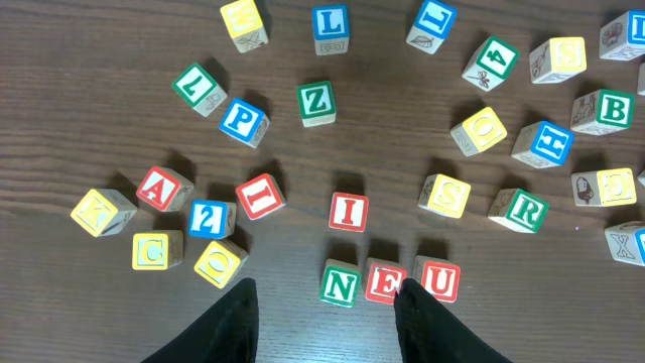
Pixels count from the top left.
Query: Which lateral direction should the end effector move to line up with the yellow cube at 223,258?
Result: Left.
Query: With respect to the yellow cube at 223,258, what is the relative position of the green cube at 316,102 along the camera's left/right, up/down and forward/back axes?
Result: Right by 7.7 centimeters, up by 13.1 centimeters and forward by 0.8 centimeters.
